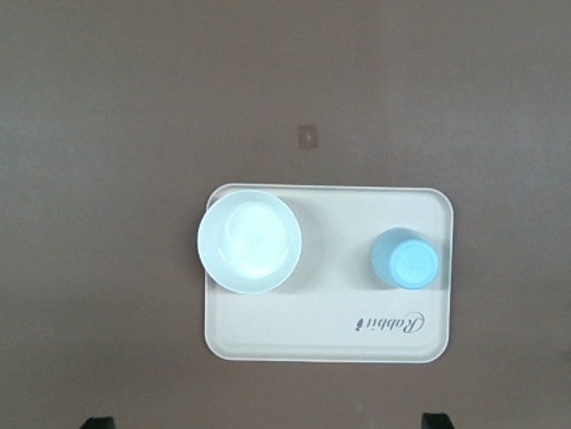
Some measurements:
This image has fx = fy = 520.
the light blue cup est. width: 61 millimeters.
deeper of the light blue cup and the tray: The tray.
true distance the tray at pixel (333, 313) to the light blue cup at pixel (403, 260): 139 millimeters.
